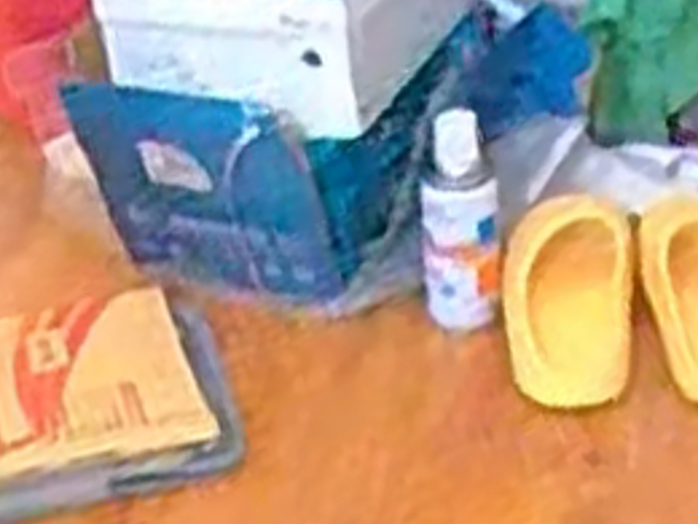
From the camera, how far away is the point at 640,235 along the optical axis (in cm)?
153.4

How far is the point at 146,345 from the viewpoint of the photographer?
1.580 metres

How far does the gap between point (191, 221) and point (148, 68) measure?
5.10 inches

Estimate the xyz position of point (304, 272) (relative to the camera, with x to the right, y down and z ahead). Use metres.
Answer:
(-0.037, 0.009, 1.618)

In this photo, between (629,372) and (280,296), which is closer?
(629,372)

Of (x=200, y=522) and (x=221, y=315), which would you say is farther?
(x=221, y=315)

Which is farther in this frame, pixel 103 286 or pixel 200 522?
pixel 103 286

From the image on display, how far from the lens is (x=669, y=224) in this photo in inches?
60.76

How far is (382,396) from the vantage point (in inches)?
57.49

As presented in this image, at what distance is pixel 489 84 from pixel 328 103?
0.149 m

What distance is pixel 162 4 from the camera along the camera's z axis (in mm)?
1561

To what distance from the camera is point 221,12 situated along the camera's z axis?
61.46 inches

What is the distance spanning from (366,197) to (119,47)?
233mm

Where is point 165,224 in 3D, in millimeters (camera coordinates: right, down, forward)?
(-149, -31, 1590)

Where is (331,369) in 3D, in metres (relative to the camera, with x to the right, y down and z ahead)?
(-0.013, 0.081, 1.464)

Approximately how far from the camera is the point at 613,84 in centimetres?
166.4

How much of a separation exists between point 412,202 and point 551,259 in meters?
0.125

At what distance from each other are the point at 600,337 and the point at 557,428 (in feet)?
0.260

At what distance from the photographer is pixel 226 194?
5.169ft

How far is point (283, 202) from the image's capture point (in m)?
1.595

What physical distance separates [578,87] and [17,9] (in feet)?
2.242
